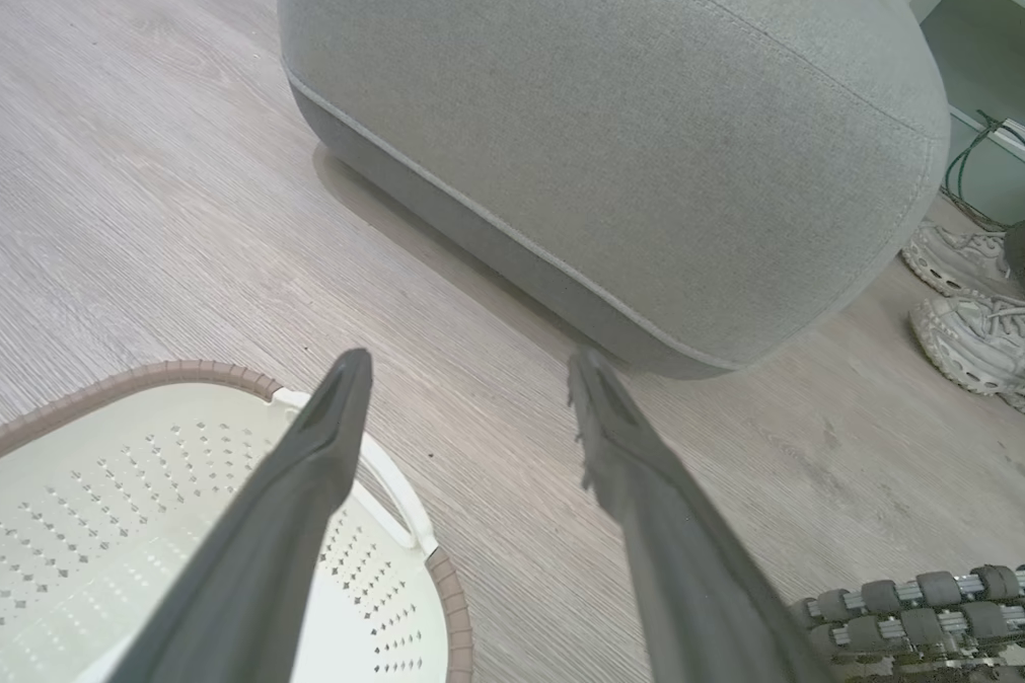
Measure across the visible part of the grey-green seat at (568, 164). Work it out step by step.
Physical size ≈ 51.5 cm
Opposite edges: (350, 164), (944, 164)
Size in the image = 944 - 350 = 594 px
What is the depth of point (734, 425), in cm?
57.4
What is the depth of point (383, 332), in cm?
50.6
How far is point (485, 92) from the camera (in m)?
0.407
